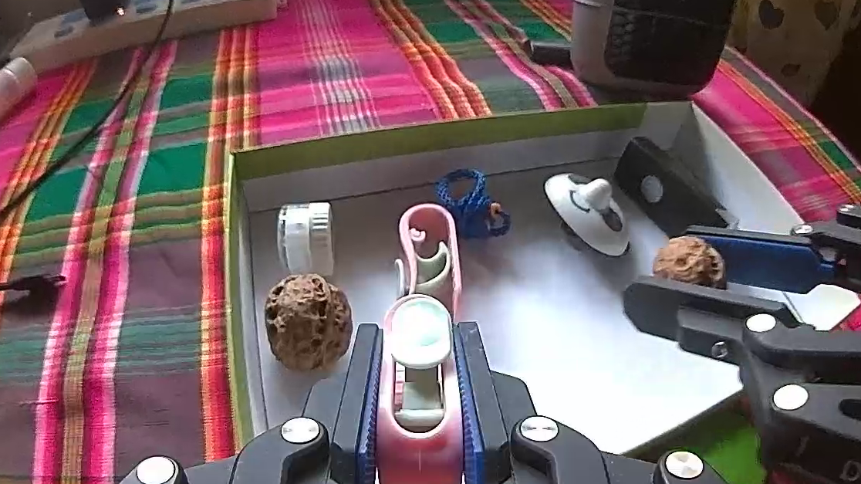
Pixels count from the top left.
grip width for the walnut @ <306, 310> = 0.028 m
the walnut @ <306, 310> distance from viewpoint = 0.140 m
